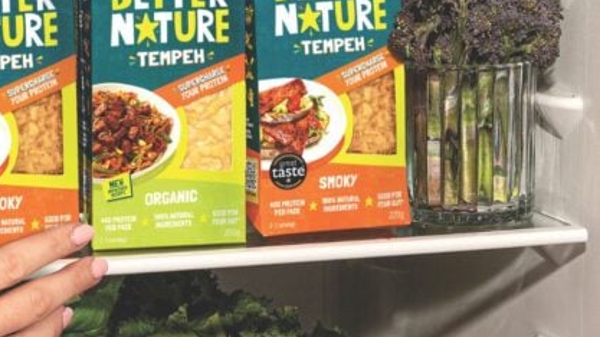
From where this photo was taken, how far away is the surface at [586, 131] (cm)?
Answer:
Roughly 121.6 cm.
Camera-to-glass jar at pixel [471, 144] range (cm)?
Answer:
Estimated at 120.7 cm.
What distance is there between the surface at [13, 127] and the glass jar at pixel [471, 144] (cm)?
Answer:
That's roughly 25.7 cm.
In this picture, how far from the camera is the surface at [253, 206] (cm)?
Answer:
Depth: 119.6 cm.
